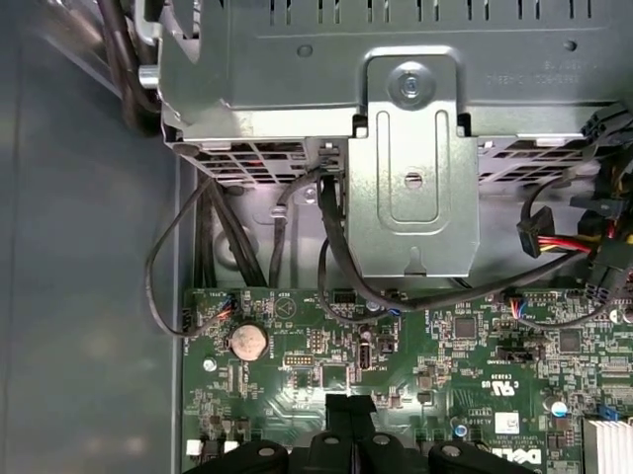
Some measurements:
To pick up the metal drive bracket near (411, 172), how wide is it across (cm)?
About 4.8 centimetres
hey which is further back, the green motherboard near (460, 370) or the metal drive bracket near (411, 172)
The green motherboard
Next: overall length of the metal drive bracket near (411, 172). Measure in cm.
About 8.3 centimetres
